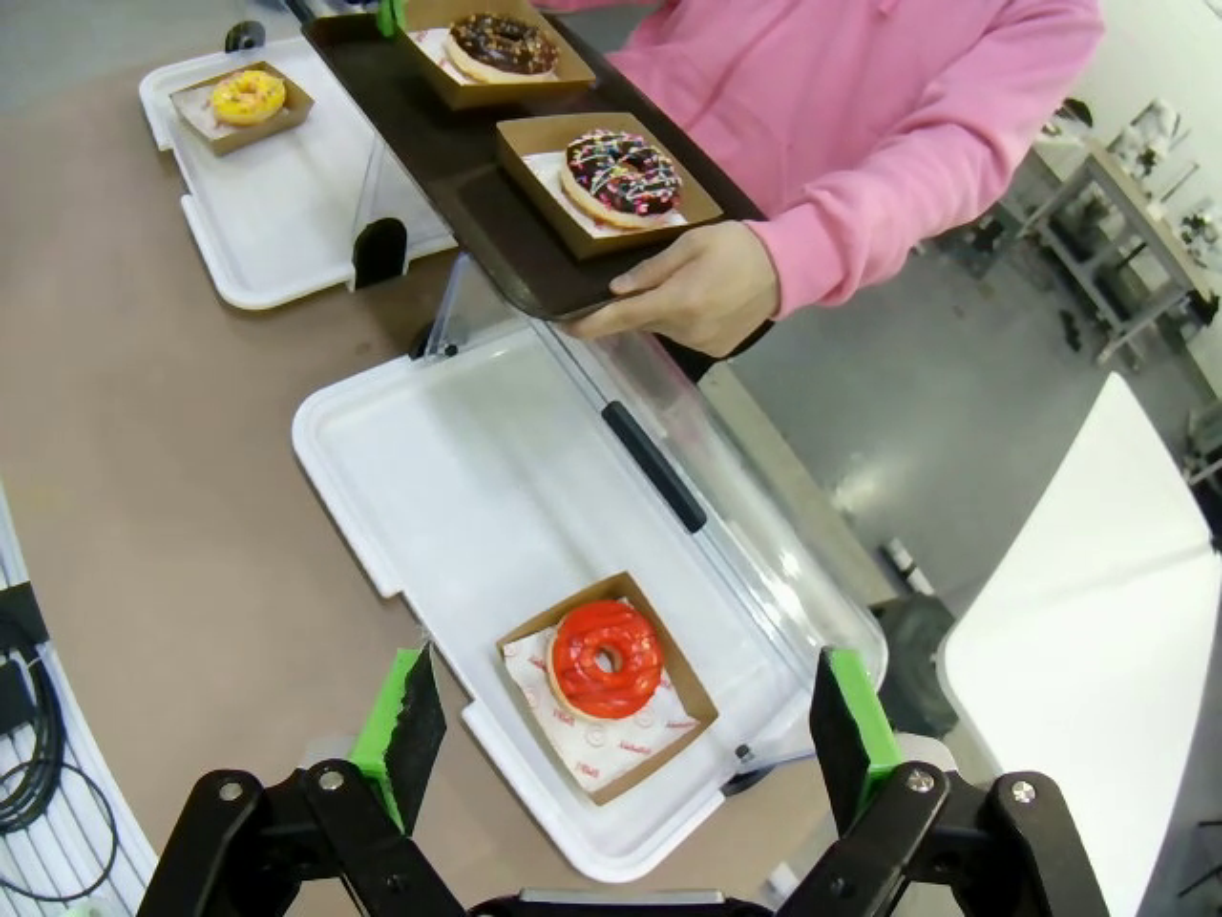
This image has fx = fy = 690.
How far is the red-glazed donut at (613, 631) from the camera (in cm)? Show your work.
Actual size ~ 9.2 cm
Opposite edges: (605, 600), (605, 719)
Size in pixels = 719 - 600 = 119 px
Distance from the camera = focal length * actual size / size in pixels = 690 * 9.2 / 119 = 53.3 cm
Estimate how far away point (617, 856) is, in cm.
45.9
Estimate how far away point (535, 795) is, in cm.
46.0
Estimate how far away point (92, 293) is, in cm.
51.1
